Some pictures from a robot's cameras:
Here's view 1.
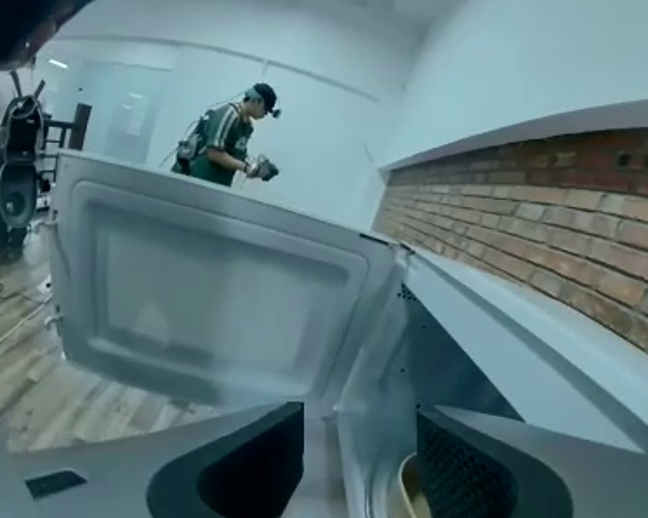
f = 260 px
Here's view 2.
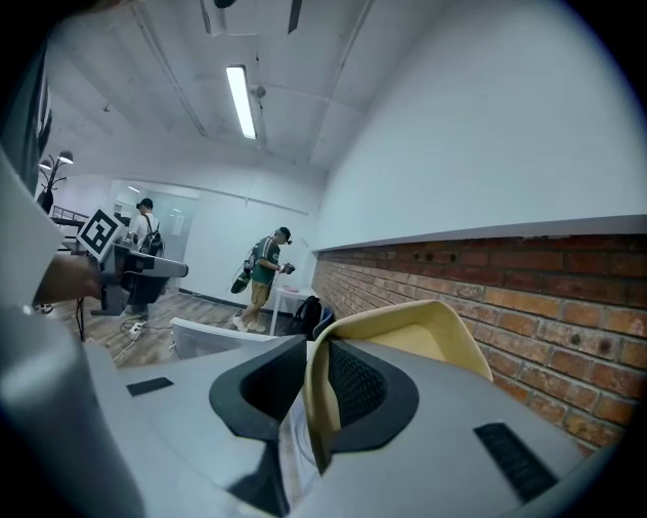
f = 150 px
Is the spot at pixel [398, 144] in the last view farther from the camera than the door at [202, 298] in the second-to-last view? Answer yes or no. yes
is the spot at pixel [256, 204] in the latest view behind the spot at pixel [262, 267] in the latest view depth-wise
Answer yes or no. yes
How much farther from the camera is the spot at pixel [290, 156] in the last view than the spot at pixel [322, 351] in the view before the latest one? 98.8 inches
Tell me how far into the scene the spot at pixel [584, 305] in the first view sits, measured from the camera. 15.7 inches
